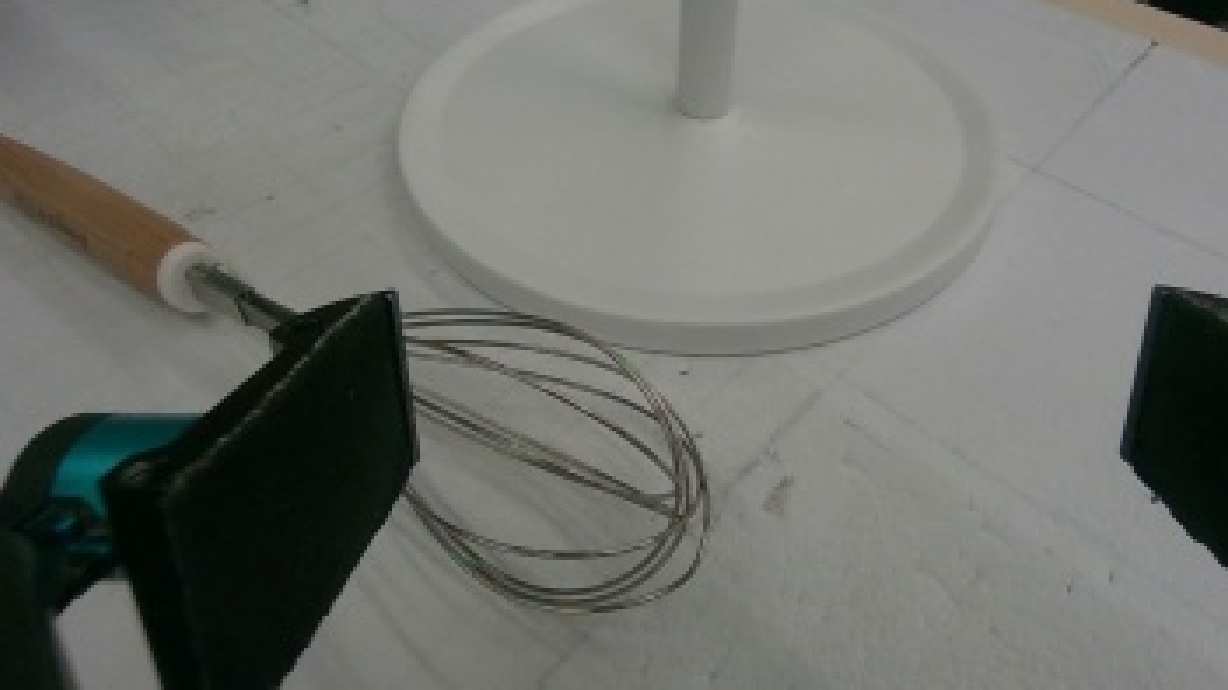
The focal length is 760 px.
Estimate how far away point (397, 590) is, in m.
0.156
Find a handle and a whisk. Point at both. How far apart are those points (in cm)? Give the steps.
Handle: pixel (120, 232), depth: about 20.0 cm
Whisk: pixel (575, 432), depth: about 18.4 cm
Offset across the image: about 13.2 cm
Depth offset = 20.0 - 18.4 = 1.6 cm
Straight-line distance = sqrt(offset across the image^2 + depth offset^2) = sqrt(13.2^2 + 1.6^2) = 13.3 cm
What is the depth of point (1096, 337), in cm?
20.9
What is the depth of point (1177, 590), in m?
0.160
